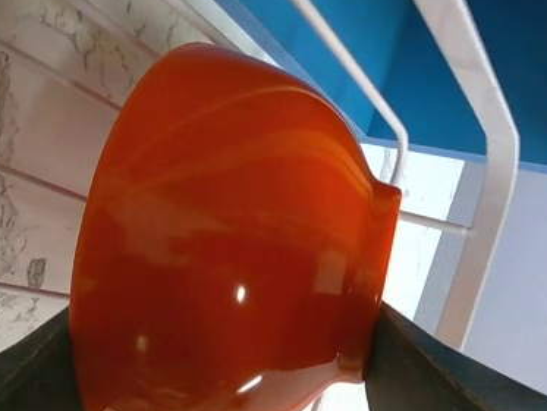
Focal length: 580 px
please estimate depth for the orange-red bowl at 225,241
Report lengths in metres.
Approximately 0.109 m.
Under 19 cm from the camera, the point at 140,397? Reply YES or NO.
YES
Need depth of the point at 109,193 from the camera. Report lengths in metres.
The camera is 0.109 m from the point at 109,193.
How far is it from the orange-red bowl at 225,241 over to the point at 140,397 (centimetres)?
Roughly 3.5 cm in a straight line.
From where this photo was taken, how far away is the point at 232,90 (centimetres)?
12.3 cm.
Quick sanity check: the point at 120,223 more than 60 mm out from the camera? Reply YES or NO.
YES
